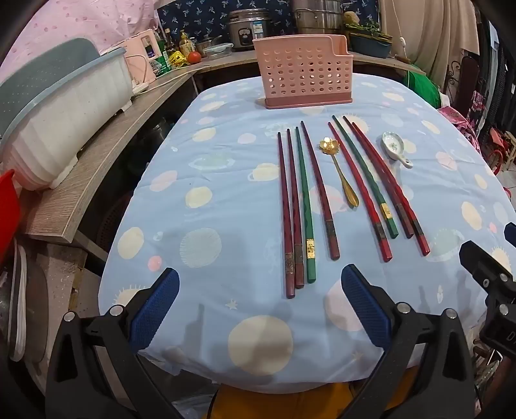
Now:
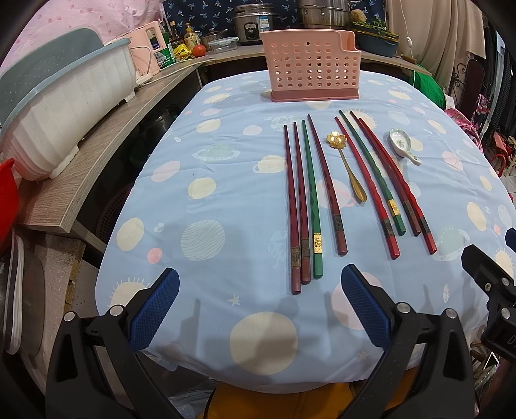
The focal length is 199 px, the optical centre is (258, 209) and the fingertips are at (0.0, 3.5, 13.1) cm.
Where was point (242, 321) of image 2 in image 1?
[239, 324]
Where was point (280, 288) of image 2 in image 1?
[275, 293]
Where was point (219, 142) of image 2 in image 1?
[215, 151]
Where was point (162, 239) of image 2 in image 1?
[161, 247]
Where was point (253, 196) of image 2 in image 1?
[248, 204]
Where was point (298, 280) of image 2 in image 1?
[292, 284]
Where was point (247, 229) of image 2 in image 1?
[242, 236]
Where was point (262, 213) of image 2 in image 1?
[257, 221]
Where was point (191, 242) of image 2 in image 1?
[189, 249]
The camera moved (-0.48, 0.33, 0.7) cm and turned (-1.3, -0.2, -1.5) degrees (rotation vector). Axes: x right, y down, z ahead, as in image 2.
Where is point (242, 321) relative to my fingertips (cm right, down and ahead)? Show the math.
In image 1: (239, 324)
Lens distortion: too large to triangulate
Depth ≈ 13.9 cm
Right of the camera ≈ -1.3 cm
Down from the camera ≈ 8.9 cm
Offset = (right, down, depth) − fingertips = (-1.3, 8.9, 13.9) − (0.0, 3.5, 13.1) = (-1.3, 5.4, 0.8) cm
Is that point where the fingertips would close? no
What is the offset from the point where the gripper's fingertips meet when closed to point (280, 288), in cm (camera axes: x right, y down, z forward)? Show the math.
In image 1: (275, 293)
Lens distortion: small
Without the rotation = (275, 293) rotated by (1.3, 0.2, 1.5) degrees = (273, 288)
Shift in x = 273 − 280 = -7 px, too small to triangulate
Depth ≈ 15.1 cm
Right of the camera ≈ 1.8 cm
Down from the camera ≈ 6.4 cm
Offset = (right, down, depth) − fingertips = (1.8, 6.4, 15.1) − (0.0, 3.5, 13.1) = (1.8, 2.9, 2.0) cm
Is that point where the fingertips would close? no
